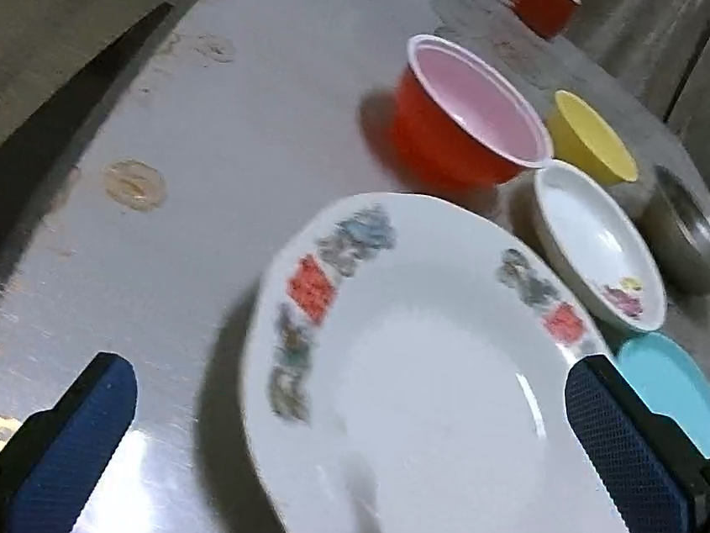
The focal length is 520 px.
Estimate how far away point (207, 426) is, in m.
0.158
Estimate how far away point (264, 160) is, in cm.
25.5
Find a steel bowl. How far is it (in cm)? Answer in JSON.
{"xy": [687, 240], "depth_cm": 41.6}
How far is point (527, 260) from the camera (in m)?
0.255
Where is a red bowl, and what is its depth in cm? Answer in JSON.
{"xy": [463, 127], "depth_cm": 27.8}
